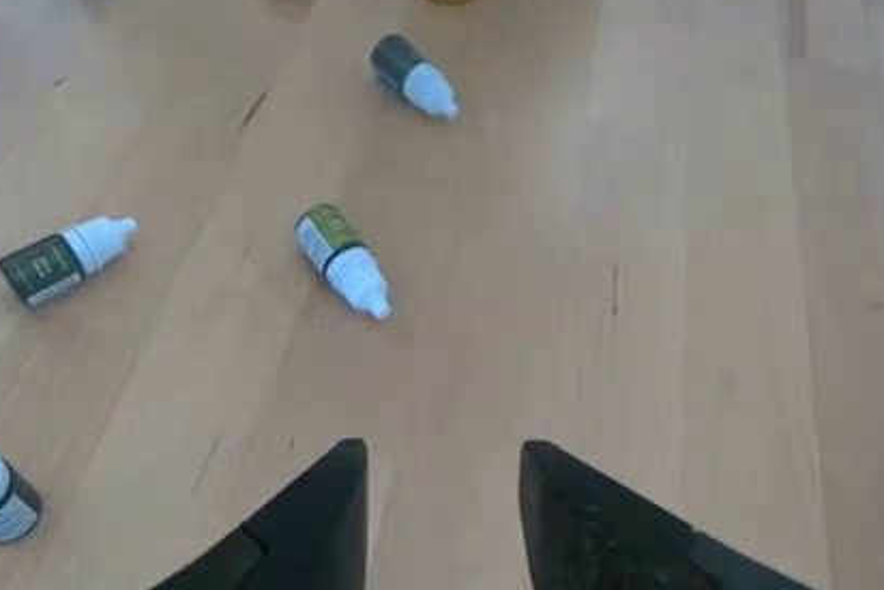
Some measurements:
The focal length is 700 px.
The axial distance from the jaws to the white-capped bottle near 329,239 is 15.2 centimeters.
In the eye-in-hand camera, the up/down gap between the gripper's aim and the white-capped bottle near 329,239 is 1.4 centimeters up.
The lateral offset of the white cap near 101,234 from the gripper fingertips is 10.8 centimeters left.
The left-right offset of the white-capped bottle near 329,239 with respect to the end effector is 2.7 centimeters left.
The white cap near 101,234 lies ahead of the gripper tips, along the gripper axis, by 15.1 centimeters.
